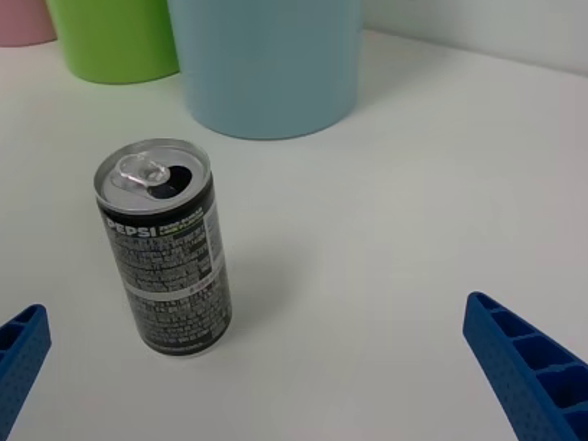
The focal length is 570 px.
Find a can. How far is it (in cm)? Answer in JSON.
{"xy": [166, 245], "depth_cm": 24.3}
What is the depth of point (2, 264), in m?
0.351
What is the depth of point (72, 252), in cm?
35.6
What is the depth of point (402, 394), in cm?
26.6
